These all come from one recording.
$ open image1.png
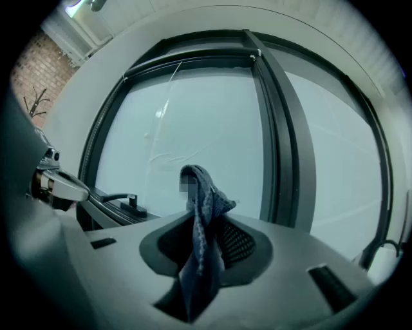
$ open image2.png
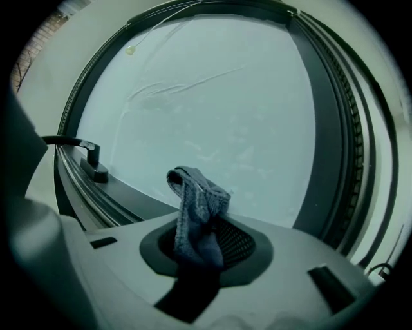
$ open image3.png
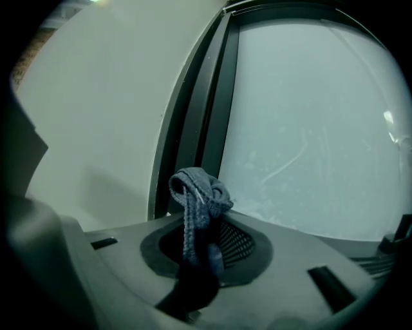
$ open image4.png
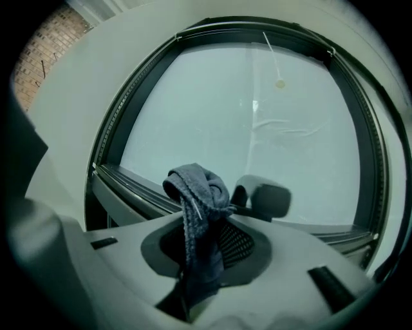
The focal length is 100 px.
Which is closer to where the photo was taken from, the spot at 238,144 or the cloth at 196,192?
cloth at 196,192
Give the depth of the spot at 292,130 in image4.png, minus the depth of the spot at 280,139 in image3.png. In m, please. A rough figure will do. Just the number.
0.03
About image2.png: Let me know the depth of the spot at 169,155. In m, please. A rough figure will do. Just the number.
0.14
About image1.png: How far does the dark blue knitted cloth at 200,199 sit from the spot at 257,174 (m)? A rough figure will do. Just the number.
0.24
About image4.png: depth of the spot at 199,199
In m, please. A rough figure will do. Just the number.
0.08
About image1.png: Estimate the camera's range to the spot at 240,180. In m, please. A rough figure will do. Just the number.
0.27
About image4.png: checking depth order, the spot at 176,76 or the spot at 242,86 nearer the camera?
spot at 242,86
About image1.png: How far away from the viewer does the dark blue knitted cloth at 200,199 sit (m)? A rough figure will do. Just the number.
0.09
